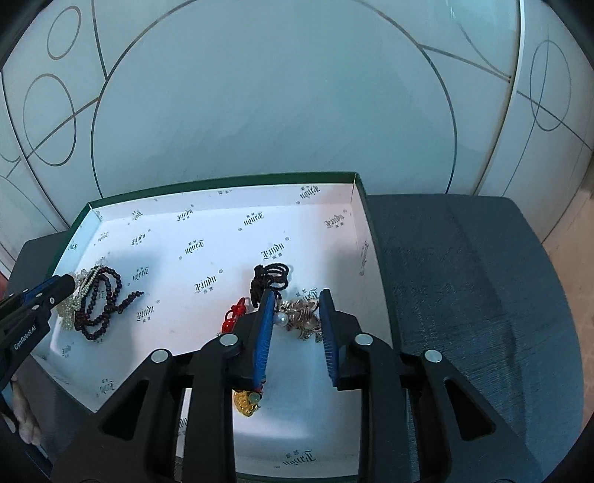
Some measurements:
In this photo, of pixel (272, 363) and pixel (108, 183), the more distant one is pixel (108, 183).
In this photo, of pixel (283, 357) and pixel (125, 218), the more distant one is pixel (125, 218).
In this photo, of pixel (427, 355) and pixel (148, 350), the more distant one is pixel (148, 350).
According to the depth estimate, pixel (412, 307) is 14.5 cm from the camera.
